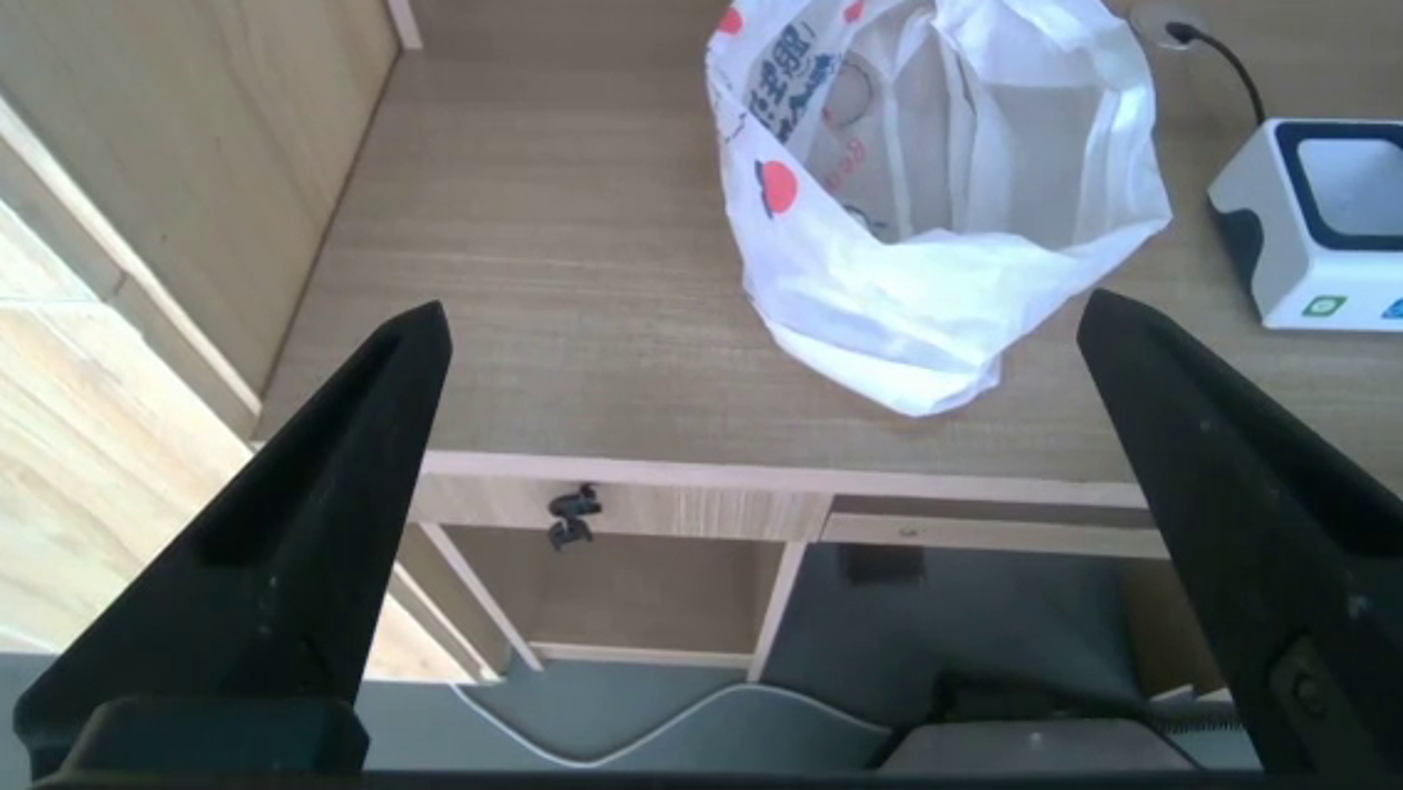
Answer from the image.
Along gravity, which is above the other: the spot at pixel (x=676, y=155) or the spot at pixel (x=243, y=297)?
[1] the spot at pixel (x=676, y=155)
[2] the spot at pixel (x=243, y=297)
2
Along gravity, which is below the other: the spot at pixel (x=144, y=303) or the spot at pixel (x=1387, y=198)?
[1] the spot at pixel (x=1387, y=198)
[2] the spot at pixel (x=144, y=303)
1
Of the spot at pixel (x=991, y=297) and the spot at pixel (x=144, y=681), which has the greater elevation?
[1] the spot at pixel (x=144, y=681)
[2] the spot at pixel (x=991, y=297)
1
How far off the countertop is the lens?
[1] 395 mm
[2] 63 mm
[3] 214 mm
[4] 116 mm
1
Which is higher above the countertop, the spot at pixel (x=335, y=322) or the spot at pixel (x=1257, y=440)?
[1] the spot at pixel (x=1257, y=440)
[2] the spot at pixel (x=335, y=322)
1
